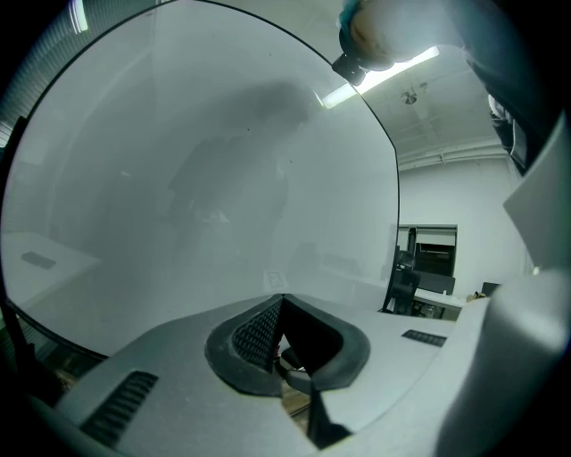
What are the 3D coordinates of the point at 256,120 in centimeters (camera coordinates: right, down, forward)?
(-4.2, -15.5, 16.0)

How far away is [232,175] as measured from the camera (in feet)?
0.484

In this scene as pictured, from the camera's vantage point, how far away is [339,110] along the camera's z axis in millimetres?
275

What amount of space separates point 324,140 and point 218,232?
0.834 feet

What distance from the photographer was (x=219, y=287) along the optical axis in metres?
0.139

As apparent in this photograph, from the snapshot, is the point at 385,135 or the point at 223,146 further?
the point at 385,135

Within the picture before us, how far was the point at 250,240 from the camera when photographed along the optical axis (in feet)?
0.528

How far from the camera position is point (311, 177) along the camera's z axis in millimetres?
216

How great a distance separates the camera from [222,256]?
14.3 cm

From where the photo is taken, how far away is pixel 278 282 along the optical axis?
18.2cm

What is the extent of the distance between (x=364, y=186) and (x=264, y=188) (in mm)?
287

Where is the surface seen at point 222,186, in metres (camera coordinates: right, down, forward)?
(-0.073, -0.047, 0.142)

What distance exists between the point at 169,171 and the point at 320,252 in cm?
24.1

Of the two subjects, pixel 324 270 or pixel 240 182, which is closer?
pixel 240 182

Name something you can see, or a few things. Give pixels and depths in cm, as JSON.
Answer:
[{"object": "bare board", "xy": [177, 179], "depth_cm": 11.5}]

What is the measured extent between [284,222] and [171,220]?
0.136 m

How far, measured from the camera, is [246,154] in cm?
15.6

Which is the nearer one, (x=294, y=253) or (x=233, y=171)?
(x=233, y=171)
